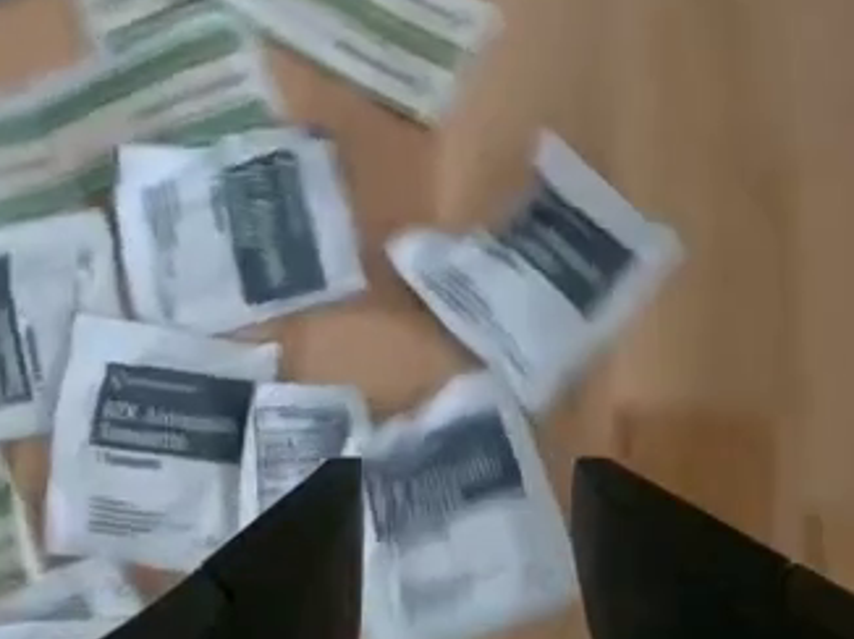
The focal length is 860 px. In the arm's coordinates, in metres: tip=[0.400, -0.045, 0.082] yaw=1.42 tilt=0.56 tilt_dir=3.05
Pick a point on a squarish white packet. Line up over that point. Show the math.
Squarish white packet: pixel (459, 509)
Going straight down, the gripper lands at: (463, 504)
Gap right in the picture: about -0.001 m
Gap up in the picture: about -0.001 m
Picture right, in the arm's axes = (cos(yaw), sin(yaw)) = (cos(1.42), sin(1.42)) = (0.150, 0.989)
Picture up, in the arm's axes = (-sin(yaw), cos(yaw)) = (-0.989, 0.150)
Move = gap right * picture right + gap up * picture up = -0.001 * (0.150, 0.989) + (-0.001) * (-0.989, 0.150) = (0.001, -0.001) m
Goal = tip + move = (0.400, -0.045) + (0.001, -0.001) = (0.401, -0.046) m
Length of the move = sqrt(0.001^2 + (-0.001)^2) = 0.001 m
Lined up before the move (within 0.02 m)? 0.001 < 0.02, so yes
